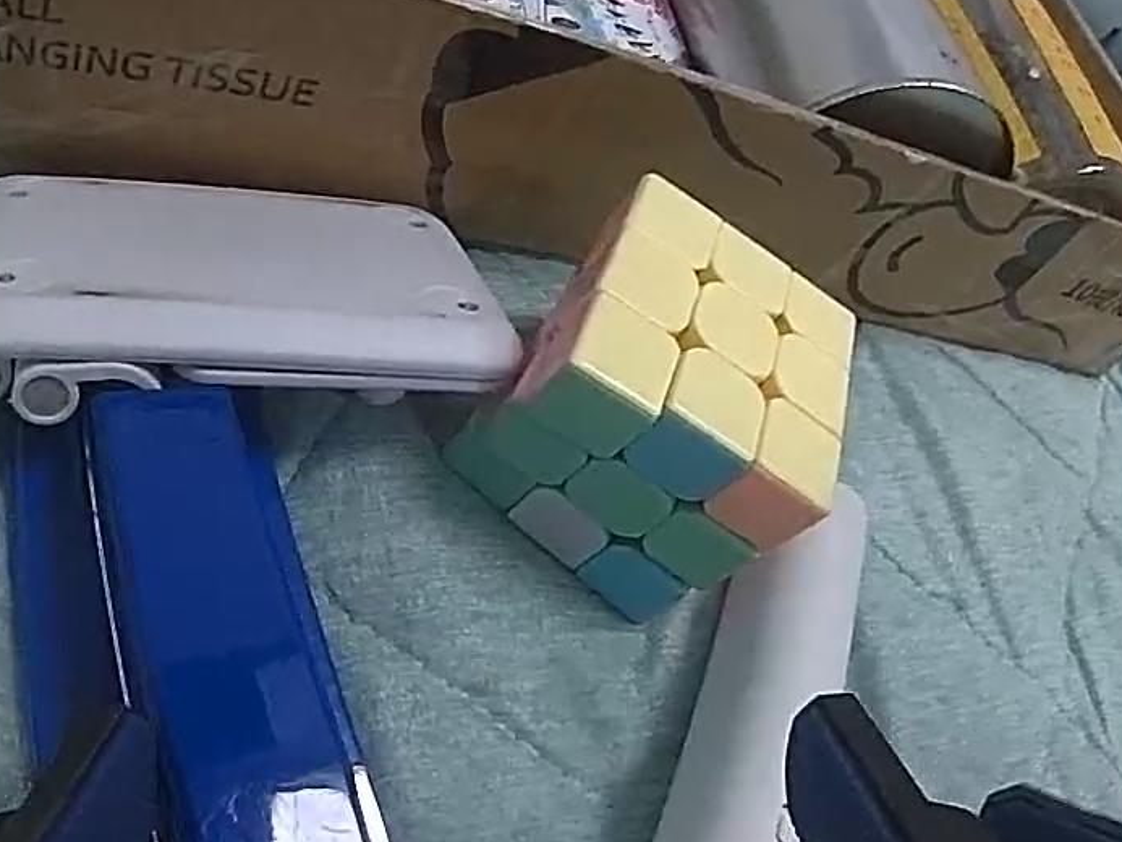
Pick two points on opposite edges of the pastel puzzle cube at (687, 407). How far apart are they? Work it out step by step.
Physical size ≈ 8.0 cm
Endpoints: (570, 569), (789, 267)
Size in pixels = √((789 - 570)² + (569 - 267)²) = 373 px
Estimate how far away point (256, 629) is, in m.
0.141
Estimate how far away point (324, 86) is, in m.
0.199
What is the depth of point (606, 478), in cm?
19.3
